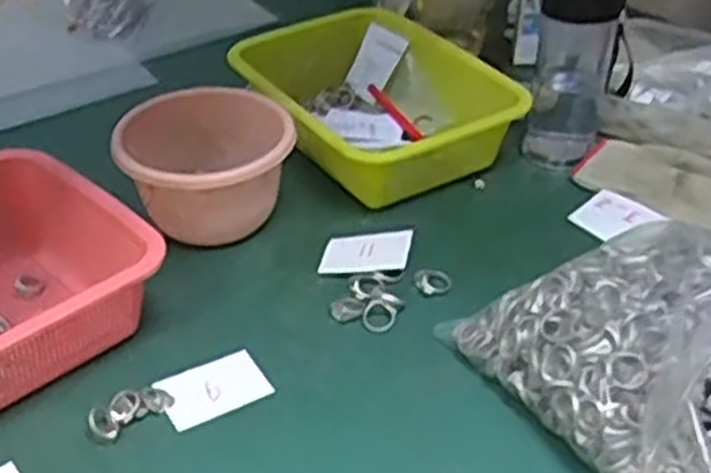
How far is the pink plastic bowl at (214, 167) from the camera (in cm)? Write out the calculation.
Endpoints: (110, 142), (296, 142)
Real span ~ 16.0 cm
Span in pixels = 296 - 110 = 186 px
Focal length ~ 890 px
Distance from the camera = focal length * real span / span in pixels = 890 * 16.0 / 186 = 76.6 cm
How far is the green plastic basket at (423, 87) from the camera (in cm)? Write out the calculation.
Endpoints: (270, 30), (483, 172)
Real span ~ 25.0 cm
Span in pixels = sqrt((483 - 270)**2 + (172 - 30)**2) = 256 px
Distance from the camera = focal length * real span / span in pixels = 890 * 25.0 / 256 = 86.9 cm
